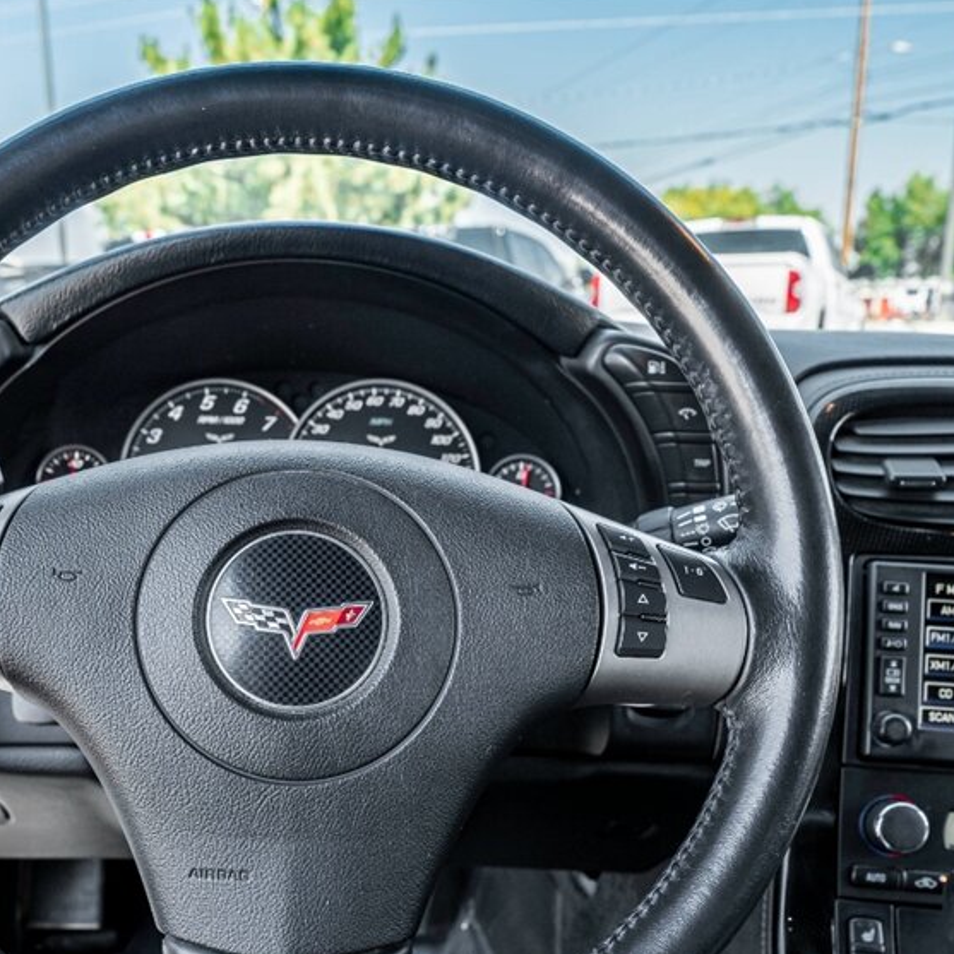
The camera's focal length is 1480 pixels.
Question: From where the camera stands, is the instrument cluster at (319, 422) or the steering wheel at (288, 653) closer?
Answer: The steering wheel, it seems.

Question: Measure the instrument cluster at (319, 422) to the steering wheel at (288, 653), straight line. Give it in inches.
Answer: ~12 in

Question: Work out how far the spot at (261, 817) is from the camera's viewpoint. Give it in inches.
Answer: I'd say 21 in.

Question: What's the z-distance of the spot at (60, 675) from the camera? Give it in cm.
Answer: Roughly 55 cm from the viewpoint.

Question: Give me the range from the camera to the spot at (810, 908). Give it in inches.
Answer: Roughly 29 in from the viewpoint.

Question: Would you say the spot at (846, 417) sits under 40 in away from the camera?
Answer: yes

